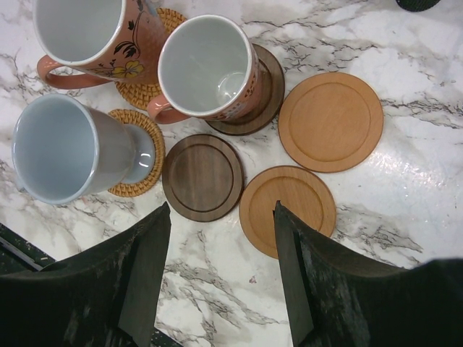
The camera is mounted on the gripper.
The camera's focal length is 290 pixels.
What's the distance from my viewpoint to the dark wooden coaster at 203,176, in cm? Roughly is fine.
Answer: 29 cm or so.
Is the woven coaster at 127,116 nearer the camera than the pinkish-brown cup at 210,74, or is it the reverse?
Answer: I'd say the pinkish-brown cup.
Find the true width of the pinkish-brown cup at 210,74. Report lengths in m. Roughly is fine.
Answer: The pinkish-brown cup at 210,74: about 0.07 m.
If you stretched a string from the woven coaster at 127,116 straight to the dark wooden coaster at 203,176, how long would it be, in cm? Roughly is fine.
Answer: Just about 11 cm.
